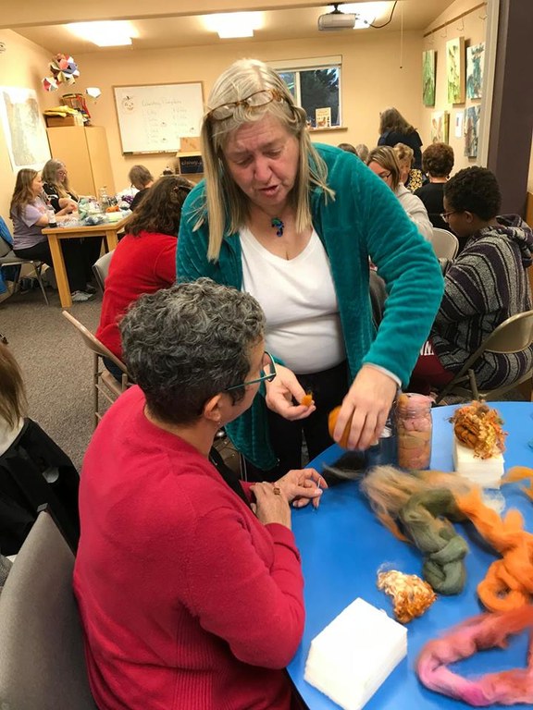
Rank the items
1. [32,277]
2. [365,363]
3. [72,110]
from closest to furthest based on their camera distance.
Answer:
[365,363] < [32,277] < [72,110]

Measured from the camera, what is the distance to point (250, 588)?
2.59 ft

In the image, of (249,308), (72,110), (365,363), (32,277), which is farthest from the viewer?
(72,110)

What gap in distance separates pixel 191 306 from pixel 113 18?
5750 millimetres

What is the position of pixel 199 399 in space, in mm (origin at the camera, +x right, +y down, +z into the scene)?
(-107, 71, 866)

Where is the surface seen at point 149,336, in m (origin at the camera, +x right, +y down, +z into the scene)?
(-0.18, -0.03, 0.84)

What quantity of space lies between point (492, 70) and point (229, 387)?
429 centimetres

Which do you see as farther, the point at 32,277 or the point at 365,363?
the point at 32,277

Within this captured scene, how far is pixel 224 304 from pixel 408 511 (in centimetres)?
54

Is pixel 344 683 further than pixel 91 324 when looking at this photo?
No

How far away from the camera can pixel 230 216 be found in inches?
52.2

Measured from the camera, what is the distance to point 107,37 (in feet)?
24.2

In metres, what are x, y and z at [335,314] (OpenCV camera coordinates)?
(0.18, -0.11, 1.42)

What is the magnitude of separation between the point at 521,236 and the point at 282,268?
151cm

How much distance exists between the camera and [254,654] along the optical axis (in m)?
0.81

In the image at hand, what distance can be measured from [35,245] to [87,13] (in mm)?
2337

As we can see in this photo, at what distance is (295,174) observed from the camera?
1261 millimetres

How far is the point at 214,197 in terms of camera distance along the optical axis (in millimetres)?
1289

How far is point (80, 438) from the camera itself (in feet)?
10.4

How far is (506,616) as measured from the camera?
853mm

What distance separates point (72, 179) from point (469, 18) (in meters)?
5.58

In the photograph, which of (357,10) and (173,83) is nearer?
(357,10)

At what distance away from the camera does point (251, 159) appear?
1.20 metres
